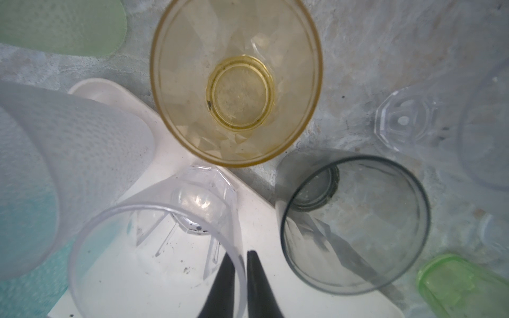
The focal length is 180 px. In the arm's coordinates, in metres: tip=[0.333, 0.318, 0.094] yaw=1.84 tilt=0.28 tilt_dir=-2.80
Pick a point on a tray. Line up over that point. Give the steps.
Tray: pixel (258, 209)
Going straight down, the gripper lands at: (241, 199)
Error right in the picture ≈ 0.017 m
Error up in the picture ≈ -0.010 m
Picture right, in the arm's axes = (cos(yaw), sin(yaw)) = (cos(1.84), sin(1.84)) = (-0.266, 0.964)
Picture up, in the arm's axes = (-sin(yaw), cos(yaw)) = (-0.964, -0.266)
Move = error right × picture right + error up × picture up = 0.017 × (-0.266, 0.964) + (-0.010) × (-0.964, -0.266) = (0.005, 0.019) m
Target = tip + move = (0.333, 0.318) + (0.005, 0.019) = (0.338, 0.337) m
Length of the move = √(0.005² + 0.019²) = 0.01965 m
Already lined up (within 0.02 m)? 0.01965 < 0.02, so yes
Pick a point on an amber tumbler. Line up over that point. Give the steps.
Amber tumbler: pixel (236, 82)
Going straight down, the gripper lands at: (241, 199)
Error right in the picture ≈ -0.003 m
Error up in the picture ≈ 0.097 m
Picture right, in the arm's axes = (cos(yaw), sin(yaw)) = (cos(1.84), sin(1.84)) = (-0.266, 0.964)
Picture up, in the arm's axes = (-sin(yaw), cos(yaw)) = (-0.964, -0.266)
Move = error right × picture right + error up × picture up = -0.003 × (-0.266, 0.964) + 0.097 × (-0.964, -0.266) = (-0.093, -0.029) m
Target = tip + move = (0.333, 0.318) + (-0.093, -0.029) = (0.240, 0.289) m
Length of the move = √((-0.093)² + (-0.029)²) = 0.097 m
Already lined up (within 0.02 m)? 0.097 ≥ 0.02, so no
